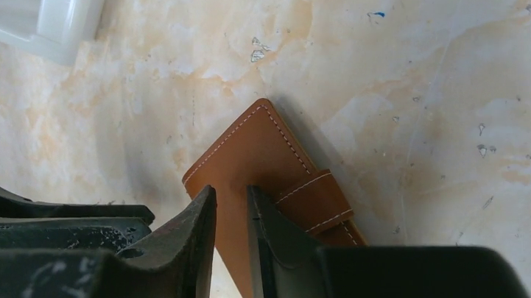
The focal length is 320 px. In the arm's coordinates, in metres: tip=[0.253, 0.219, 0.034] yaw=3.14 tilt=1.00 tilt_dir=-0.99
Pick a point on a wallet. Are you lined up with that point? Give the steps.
Wallet: pixel (257, 156)
Spot straight below the gripper: (262, 183)
Error right in the image: about 0.007 m
Error up in the image: about 0.016 m
Image right, in the arm's axes = (cos(yaw), sin(yaw)) = (cos(3.14), sin(3.14)) = (-1.000, 0.002)
Image up, in the arm's axes = (-sin(yaw), cos(yaw)) = (-0.002, -1.000)
Move = error right * image right + error up * image up = 0.007 * (-1.000, 0.002) + 0.016 * (-0.002, -1.000) = (-0.007, -0.016) m
Target = tip + move = (0.253, 0.219) + (-0.007, -0.016) = (0.246, 0.203) m
Length of the move = sqrt((-0.007)^2 + (-0.016)^2) = 0.017 m
Lined up (within 0.02 m)? 0.017 < 0.02, so yes
